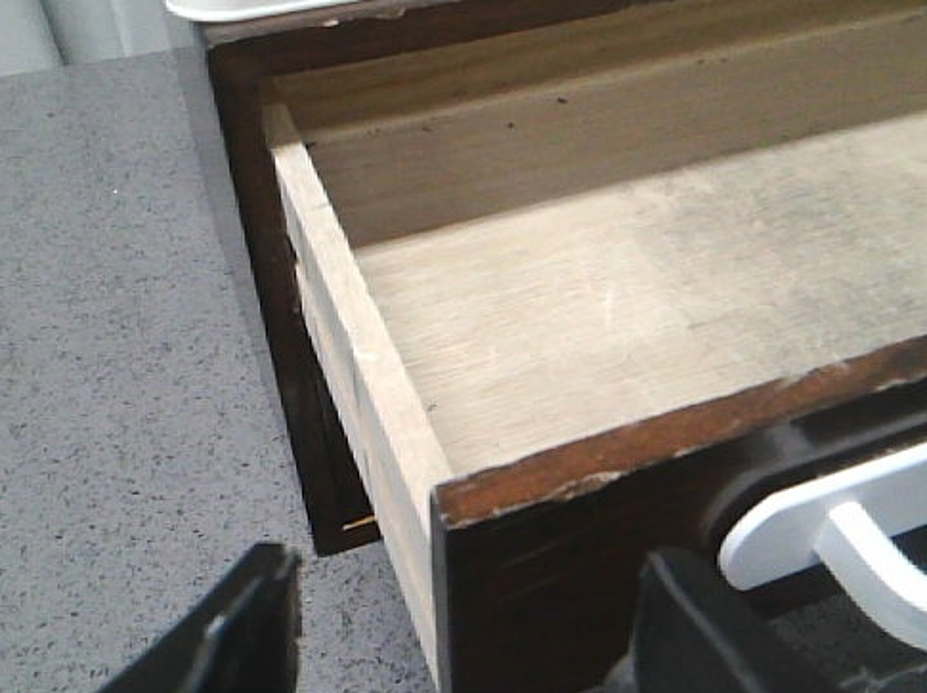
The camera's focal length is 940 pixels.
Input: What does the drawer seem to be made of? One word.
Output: Wood
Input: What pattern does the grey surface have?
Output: It is speckled with small dark flecks.
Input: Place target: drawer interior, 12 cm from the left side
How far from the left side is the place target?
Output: 12 cm
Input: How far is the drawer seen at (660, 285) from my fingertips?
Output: Roughly 20.6 cm.
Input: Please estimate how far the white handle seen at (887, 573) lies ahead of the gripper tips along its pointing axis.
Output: Roughly 5.0 cm.
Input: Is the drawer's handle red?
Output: No, the drawer's handle is white.
